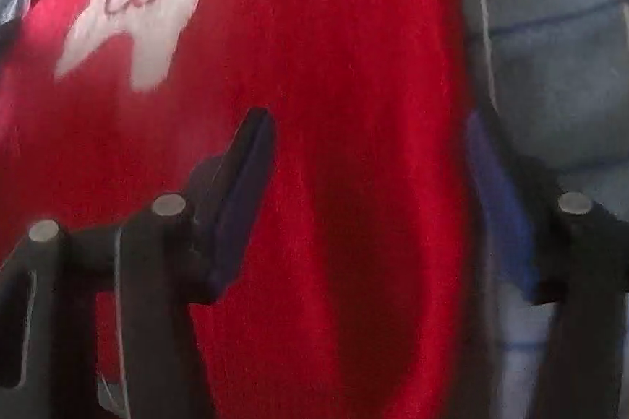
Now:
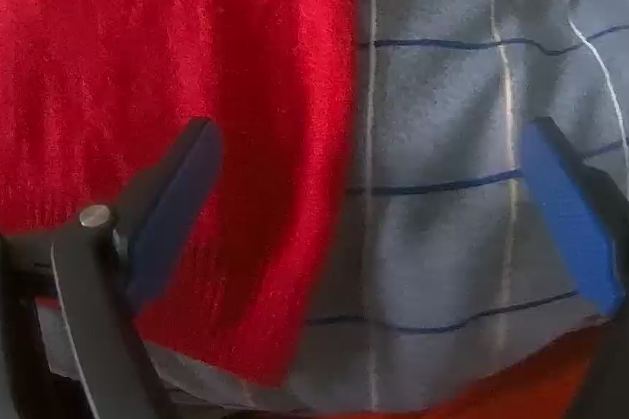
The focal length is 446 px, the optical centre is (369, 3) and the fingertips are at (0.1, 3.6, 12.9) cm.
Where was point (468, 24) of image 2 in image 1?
[609, 130]
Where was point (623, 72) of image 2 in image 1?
out of view
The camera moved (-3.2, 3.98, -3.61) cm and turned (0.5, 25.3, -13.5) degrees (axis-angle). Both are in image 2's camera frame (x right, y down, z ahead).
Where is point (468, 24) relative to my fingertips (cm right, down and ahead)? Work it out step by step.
In image 1: (609, 130)
Lens distortion: too large to triangulate
Estimated depth ≈ 16.7 cm
Right of the camera = (x - centre x) · depth / focal length = (468 - 369) · 16.7 / 446 = 3.7 cm
Down from the camera = (y - centre y) · depth / focal length = (24 - 3) · 16.7 / 446 = 0.8 cm
Offset = (right, down, depth) - fingertips = (3.7, 0.8, 16.7) - (0.1, 3.6, 12.9) = (3.6, -2.8, 3.8) cm
Between the fingers? no
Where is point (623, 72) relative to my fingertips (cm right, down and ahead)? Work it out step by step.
In image 1: out of view, so can't triangulate
Estimated depth ≈ 15.5 cm
Right of the camera ≈ 10.1 cm
Down from the camera ≈ 2.8 cm
Offset = (right, down, depth) - fingertips = (10.1, 2.8, 15.5) - (0.1, 3.6, 12.9) = (10.0, -0.8, 2.6) cm
Between the fingers? no
